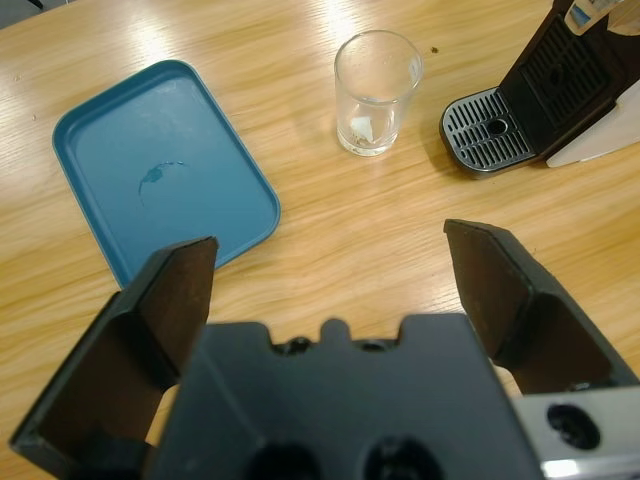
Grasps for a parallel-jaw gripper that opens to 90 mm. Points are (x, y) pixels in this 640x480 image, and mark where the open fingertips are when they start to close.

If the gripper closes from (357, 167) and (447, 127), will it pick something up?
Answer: No

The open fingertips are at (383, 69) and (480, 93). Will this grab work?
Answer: No

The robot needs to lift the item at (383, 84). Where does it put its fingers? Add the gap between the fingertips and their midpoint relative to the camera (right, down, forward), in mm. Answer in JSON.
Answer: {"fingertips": [[324, 83], [423, 101]], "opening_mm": 90, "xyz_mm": [42, -150, 267]}

